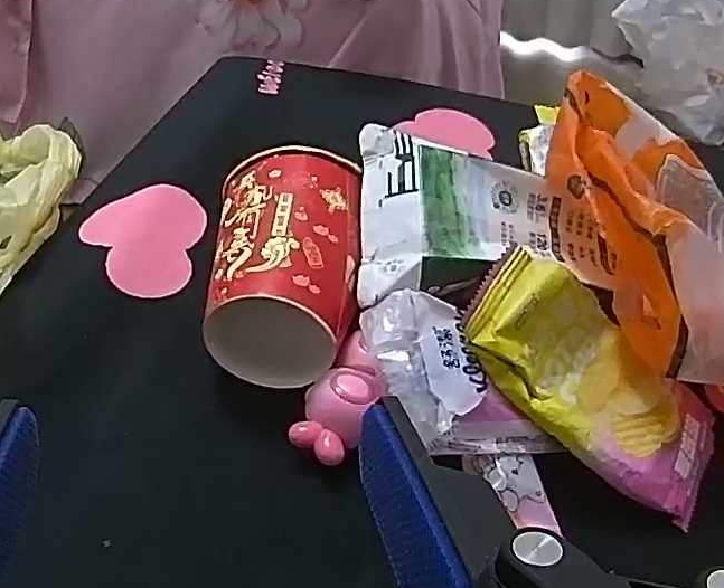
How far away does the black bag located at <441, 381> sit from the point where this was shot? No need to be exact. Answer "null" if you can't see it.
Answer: null
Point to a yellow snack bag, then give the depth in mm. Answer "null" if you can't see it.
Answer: <565, 364>, 250 mm
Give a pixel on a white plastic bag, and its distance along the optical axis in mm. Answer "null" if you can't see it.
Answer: <677, 49>, 1622 mm
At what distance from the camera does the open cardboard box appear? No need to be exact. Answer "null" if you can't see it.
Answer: null
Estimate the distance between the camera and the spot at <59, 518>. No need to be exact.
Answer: From the viewpoint of this photo, the spot at <59, 518> is 209 mm away.
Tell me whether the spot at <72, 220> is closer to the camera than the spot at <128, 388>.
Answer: No
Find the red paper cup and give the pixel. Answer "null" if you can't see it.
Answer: <280, 262>
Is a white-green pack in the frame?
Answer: Yes
